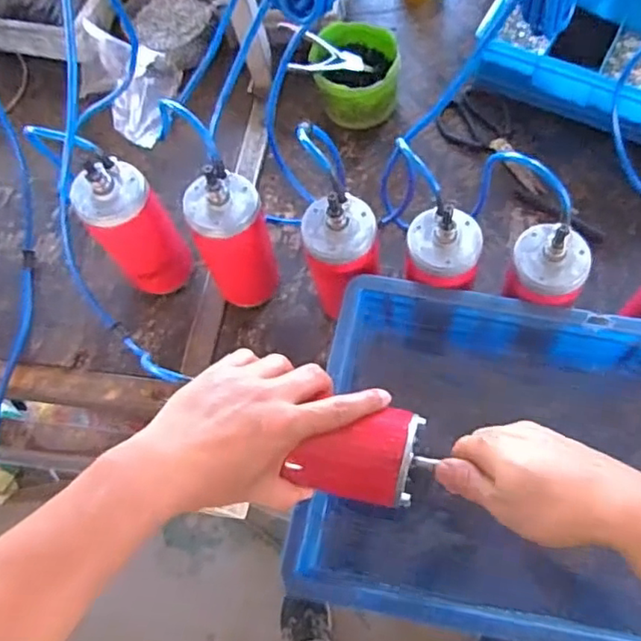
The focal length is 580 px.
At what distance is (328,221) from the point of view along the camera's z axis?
569 millimetres

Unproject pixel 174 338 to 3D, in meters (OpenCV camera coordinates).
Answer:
(-0.172, 0.023, 0.743)

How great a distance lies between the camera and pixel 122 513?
0.369 m

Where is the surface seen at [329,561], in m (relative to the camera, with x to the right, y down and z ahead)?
(0.012, 0.241, 0.581)

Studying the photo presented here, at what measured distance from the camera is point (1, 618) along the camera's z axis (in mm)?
327

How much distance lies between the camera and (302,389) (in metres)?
0.456

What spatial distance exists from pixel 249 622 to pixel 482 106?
44.73 inches

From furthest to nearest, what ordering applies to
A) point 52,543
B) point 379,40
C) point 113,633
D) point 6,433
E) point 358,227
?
point 113,633 → point 379,40 → point 6,433 → point 358,227 → point 52,543

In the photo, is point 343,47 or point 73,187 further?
point 343,47

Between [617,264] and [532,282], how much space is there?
0.772 feet

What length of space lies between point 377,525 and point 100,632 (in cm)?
100.3

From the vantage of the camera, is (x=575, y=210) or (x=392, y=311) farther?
(x=575, y=210)

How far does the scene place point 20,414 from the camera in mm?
1424

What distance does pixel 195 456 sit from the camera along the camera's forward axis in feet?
1.274

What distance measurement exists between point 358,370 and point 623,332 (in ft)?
0.894

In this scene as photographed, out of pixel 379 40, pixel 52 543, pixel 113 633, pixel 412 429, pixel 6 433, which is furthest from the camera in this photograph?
pixel 113 633

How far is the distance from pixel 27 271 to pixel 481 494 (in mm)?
650

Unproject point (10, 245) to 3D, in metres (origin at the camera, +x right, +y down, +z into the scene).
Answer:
(-0.387, -0.094, 0.806)

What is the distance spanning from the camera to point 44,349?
750 millimetres

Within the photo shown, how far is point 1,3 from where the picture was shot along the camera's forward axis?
93.1 cm

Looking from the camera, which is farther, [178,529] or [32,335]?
[178,529]

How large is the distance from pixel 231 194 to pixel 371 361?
22.3 cm

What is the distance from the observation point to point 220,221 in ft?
1.944
